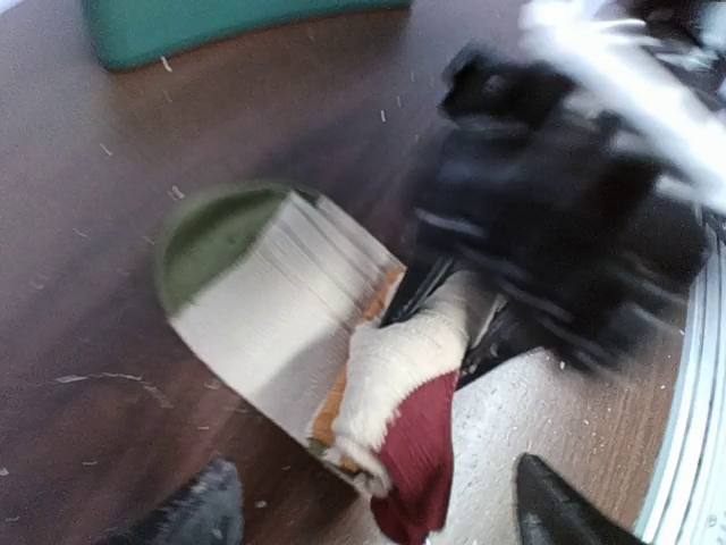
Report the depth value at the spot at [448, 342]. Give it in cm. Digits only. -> 12.2
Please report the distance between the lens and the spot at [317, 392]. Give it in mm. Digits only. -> 151
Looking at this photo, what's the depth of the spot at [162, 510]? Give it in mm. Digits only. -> 63
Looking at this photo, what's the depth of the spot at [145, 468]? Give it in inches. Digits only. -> 4.7
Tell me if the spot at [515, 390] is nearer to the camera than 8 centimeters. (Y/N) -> N
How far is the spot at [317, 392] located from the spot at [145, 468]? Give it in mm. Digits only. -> 79
